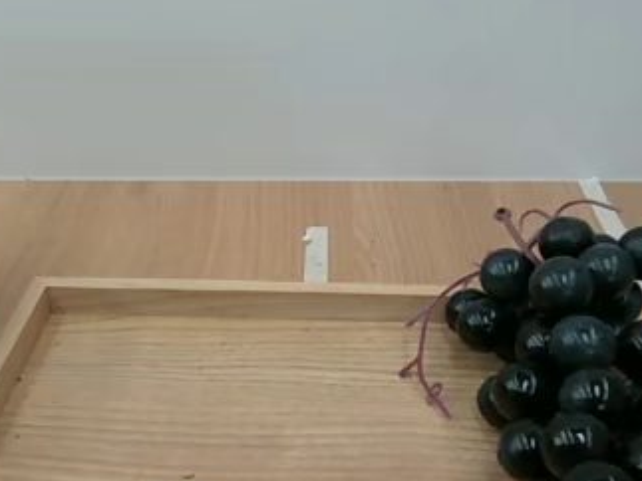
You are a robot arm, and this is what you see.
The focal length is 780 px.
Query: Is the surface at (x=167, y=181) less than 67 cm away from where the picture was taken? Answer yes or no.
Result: yes
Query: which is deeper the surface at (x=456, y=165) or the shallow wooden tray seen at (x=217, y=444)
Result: surface at (x=456, y=165)
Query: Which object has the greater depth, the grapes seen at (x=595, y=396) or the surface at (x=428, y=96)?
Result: surface at (x=428, y=96)
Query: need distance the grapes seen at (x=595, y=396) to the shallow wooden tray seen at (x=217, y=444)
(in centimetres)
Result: 13.3
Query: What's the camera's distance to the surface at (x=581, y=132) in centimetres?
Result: 47.2
